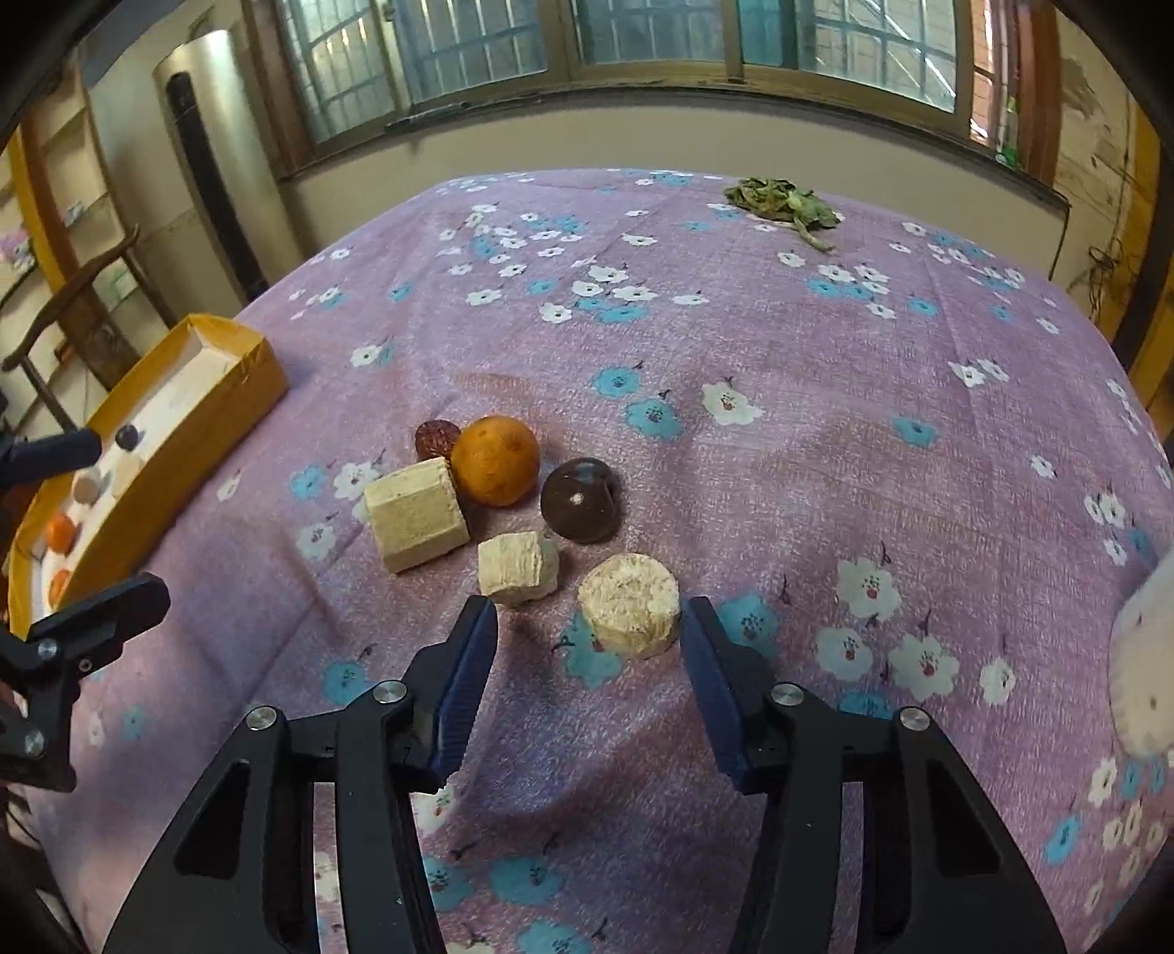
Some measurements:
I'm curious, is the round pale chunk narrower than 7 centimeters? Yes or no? yes
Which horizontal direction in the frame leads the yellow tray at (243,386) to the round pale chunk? right
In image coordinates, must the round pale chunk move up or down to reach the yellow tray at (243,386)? up
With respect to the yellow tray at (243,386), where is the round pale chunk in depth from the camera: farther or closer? closer
